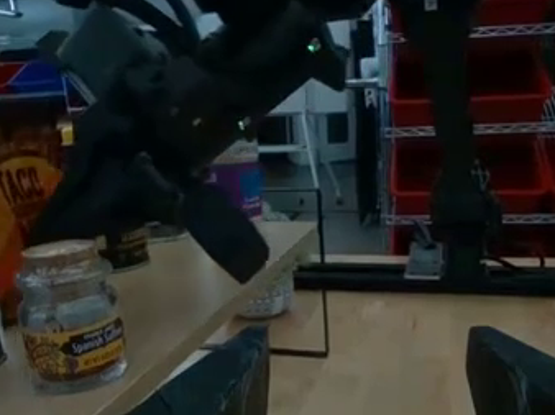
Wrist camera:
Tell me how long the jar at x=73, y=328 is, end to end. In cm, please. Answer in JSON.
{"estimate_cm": 6.1}
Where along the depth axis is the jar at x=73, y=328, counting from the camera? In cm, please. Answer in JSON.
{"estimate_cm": 21.4}
